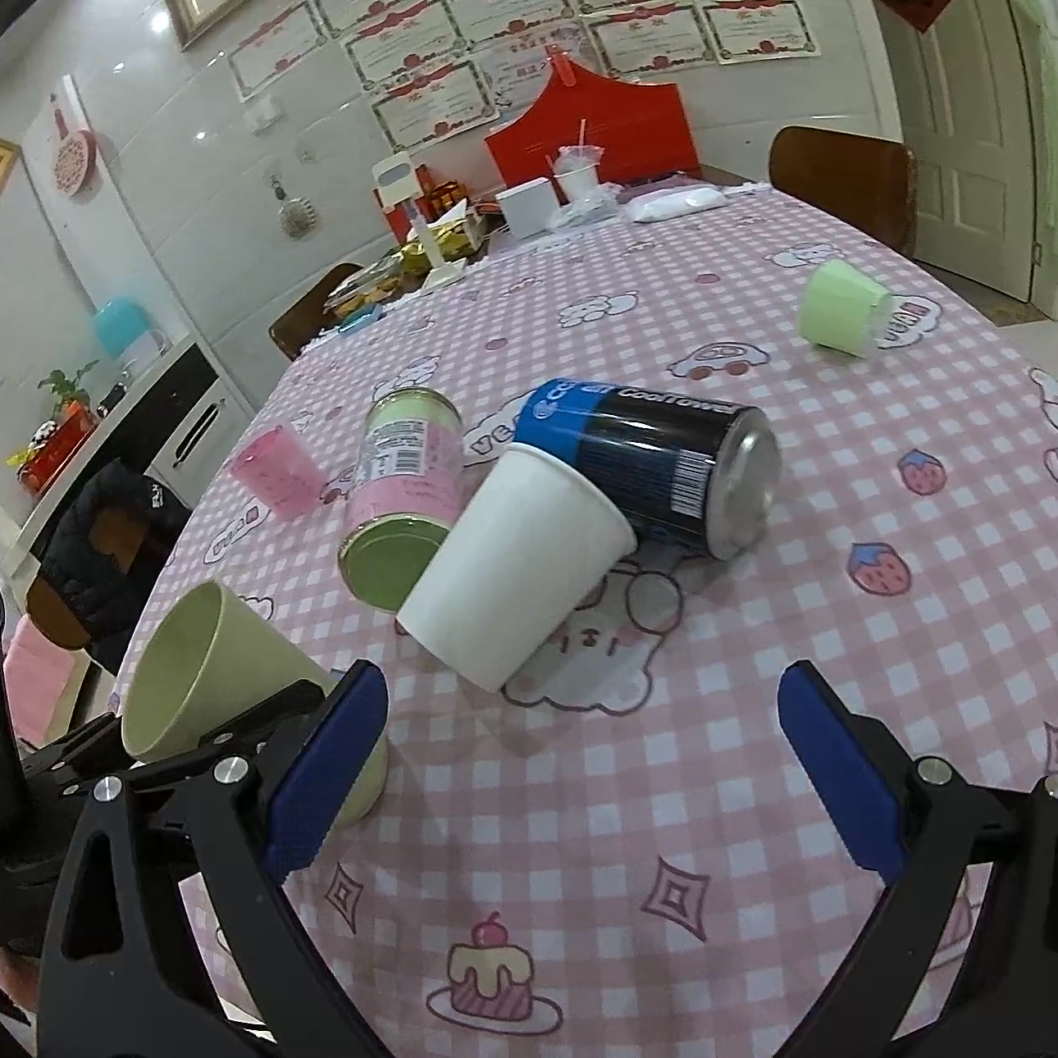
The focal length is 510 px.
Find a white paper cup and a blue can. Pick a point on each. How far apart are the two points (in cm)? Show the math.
White paper cup: at (539, 534), depth ≈ 19.1 cm
Blue can: at (689, 471), depth ≈ 18.4 cm
Offset in the image plane ≈ 6.0 cm
Depth offset = 19.1 - 18.4 = 0.7 cm
Total distance = √(offset in the image plane² + depth offset²) = √(6.0² + 0.7²) = 6.0 cm
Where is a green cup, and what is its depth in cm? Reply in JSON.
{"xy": [849, 307], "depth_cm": 25.4}
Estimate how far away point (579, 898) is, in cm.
14.4
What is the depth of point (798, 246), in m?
0.43
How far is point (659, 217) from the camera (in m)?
0.60
